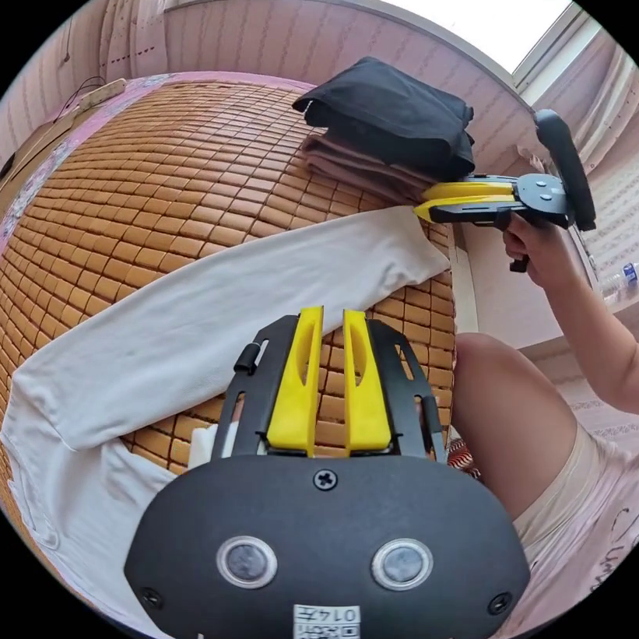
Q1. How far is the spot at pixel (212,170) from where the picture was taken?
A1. Around 25.9 cm.

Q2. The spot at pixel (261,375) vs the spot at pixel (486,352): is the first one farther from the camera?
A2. No.

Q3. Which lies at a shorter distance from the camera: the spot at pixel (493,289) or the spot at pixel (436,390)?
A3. The spot at pixel (436,390).

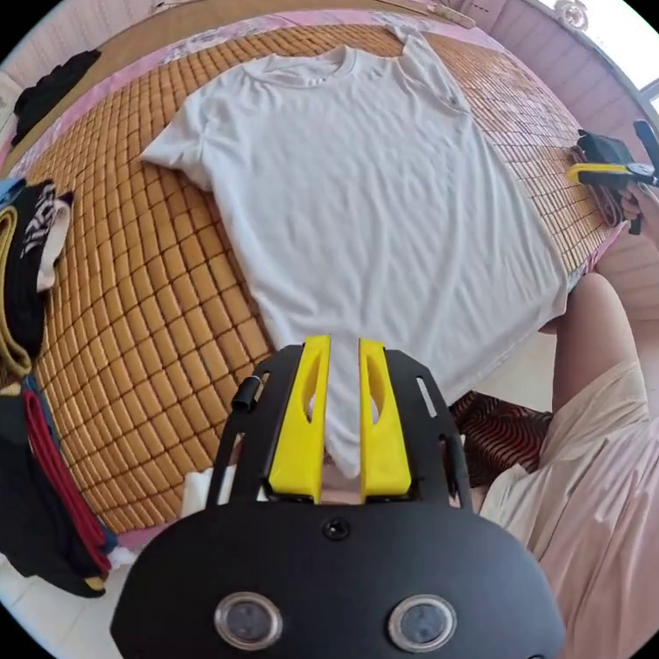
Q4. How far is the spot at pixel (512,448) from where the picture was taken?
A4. Around 32.5 cm.

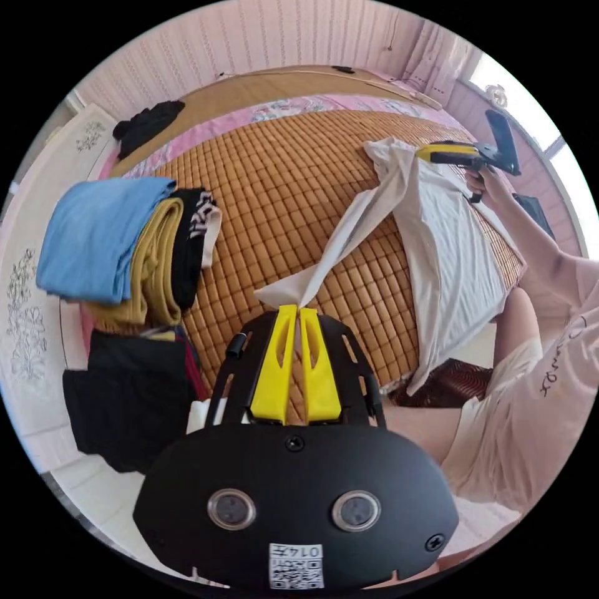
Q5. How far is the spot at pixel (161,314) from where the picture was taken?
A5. Around 24.6 cm.

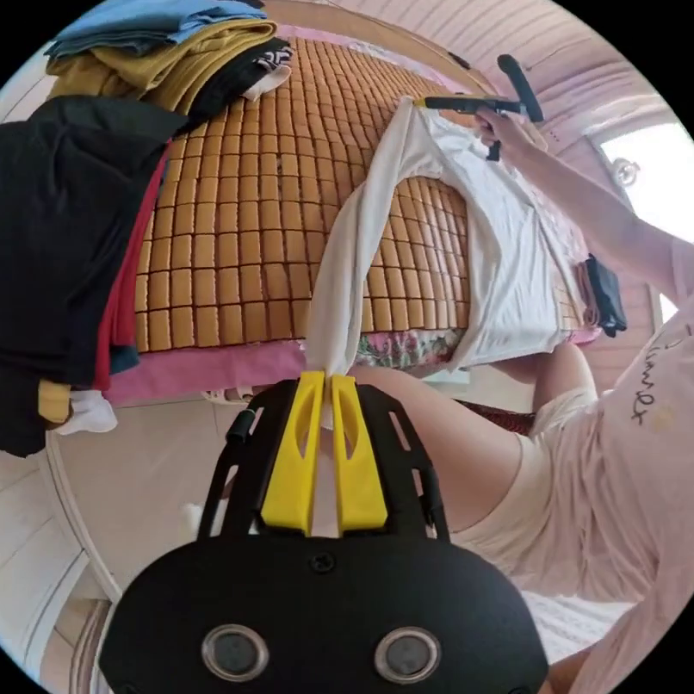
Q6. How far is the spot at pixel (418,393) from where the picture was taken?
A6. Around 28.2 cm.

